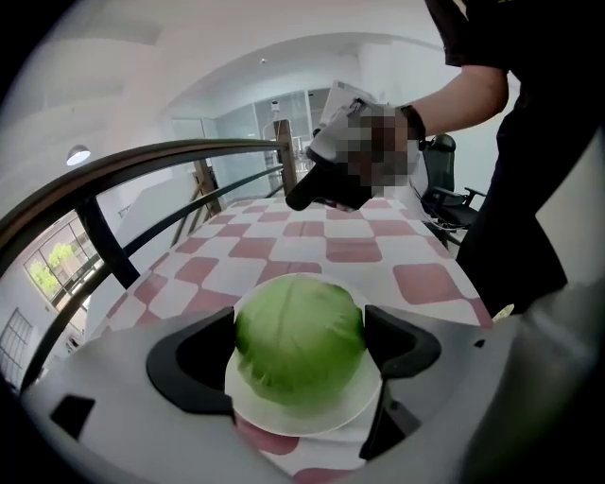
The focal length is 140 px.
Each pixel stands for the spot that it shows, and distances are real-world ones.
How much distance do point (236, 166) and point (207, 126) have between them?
1445mm

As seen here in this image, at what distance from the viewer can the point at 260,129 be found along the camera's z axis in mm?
3096

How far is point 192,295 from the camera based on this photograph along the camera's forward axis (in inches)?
7.00

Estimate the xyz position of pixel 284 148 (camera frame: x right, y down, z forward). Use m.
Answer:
(-0.195, -0.977, 1.364)

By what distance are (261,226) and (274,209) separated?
0.371 feet

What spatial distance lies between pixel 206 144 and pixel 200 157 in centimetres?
6.1

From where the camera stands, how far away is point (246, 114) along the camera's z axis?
2878 mm

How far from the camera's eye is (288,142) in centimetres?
137.0

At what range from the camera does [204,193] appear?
6.668 ft

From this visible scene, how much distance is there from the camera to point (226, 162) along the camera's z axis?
3.740 meters

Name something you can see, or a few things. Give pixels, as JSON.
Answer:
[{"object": "cabbage", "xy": [301, 344]}, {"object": "dish", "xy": [313, 423]}, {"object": "office chair", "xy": [440, 180]}]

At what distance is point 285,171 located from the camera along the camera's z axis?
4.843 ft

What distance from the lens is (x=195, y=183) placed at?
1.881 meters

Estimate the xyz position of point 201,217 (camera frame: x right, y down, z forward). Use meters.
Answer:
(-1.625, -0.365, 2.022)
